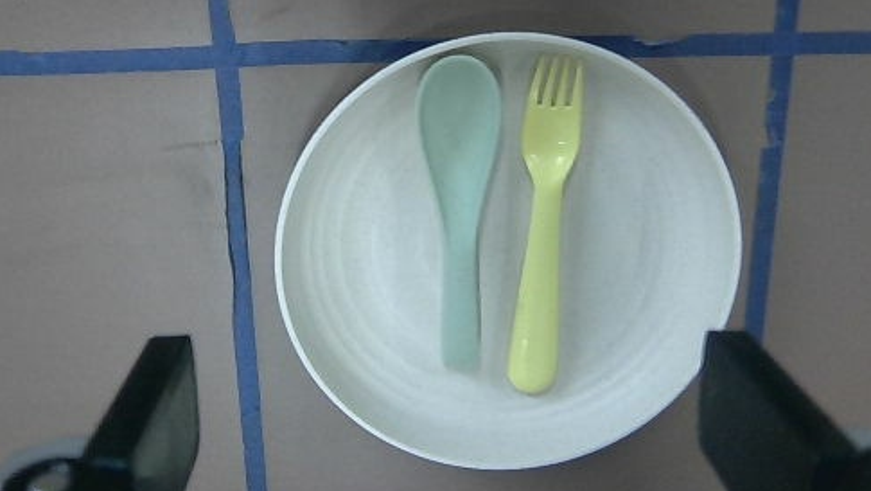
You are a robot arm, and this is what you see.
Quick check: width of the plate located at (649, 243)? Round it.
Probably around 20 centimetres.
